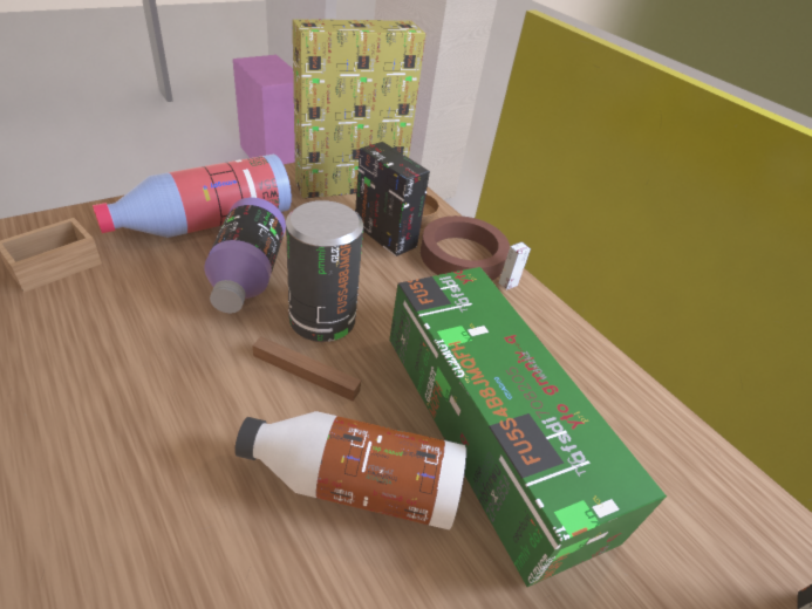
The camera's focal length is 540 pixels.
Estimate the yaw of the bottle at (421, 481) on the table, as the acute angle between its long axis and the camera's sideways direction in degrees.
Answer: 10°
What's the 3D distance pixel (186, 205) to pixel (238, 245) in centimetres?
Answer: 10.9 cm
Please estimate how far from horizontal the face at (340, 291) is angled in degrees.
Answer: 90°
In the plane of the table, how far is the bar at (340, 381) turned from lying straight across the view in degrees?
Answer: 24°
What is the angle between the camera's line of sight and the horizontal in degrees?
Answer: 42°
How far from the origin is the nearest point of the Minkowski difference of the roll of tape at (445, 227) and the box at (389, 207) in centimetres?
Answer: 0.4 cm
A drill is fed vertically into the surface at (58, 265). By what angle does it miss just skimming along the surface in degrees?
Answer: 0°
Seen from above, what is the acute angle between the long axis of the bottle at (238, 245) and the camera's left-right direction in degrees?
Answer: 89°
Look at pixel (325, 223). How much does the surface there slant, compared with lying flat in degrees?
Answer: 0°
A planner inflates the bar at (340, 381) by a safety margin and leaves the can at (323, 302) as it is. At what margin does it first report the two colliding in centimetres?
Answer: 2.7 cm
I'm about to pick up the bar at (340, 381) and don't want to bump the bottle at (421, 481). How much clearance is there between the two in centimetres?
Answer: 4.8 cm
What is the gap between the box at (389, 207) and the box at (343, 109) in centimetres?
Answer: 5.6 cm
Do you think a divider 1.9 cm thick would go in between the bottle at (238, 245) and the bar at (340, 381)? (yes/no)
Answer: Yes
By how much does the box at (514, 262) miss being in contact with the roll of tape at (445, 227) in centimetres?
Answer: 0.8 cm
